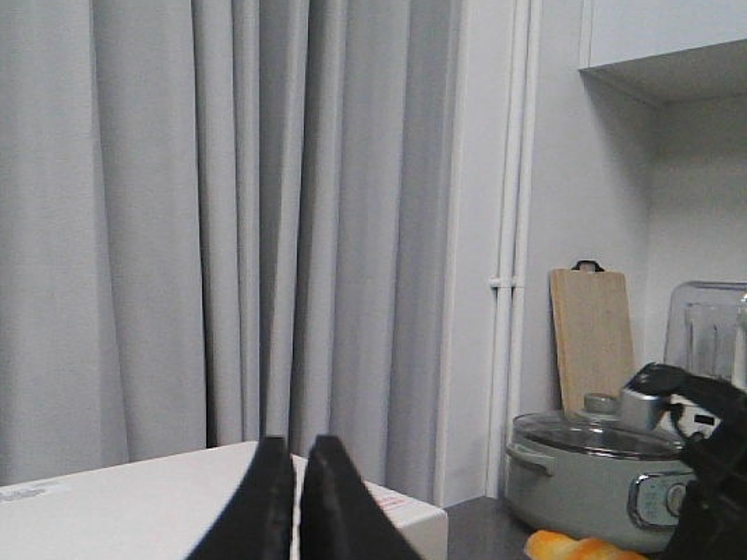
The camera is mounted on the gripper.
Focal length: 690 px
hand lateral shift for the oven at <66, 543> - 0.125 meters to the left
wrist cam up-down from the gripper's centerline to the oven at <66, 543> - 0.190 meters down
